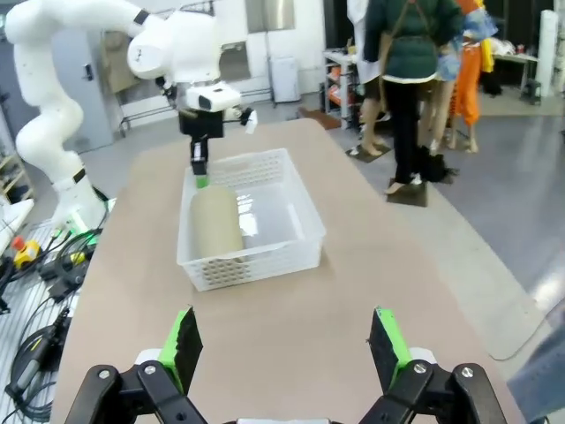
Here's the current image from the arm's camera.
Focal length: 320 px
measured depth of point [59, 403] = 32 cm
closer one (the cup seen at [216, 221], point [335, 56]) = The cup seen at [216, 221]
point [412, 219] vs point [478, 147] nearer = Point [412, 219]
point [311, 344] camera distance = 39 cm
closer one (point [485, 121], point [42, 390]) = Point [42, 390]
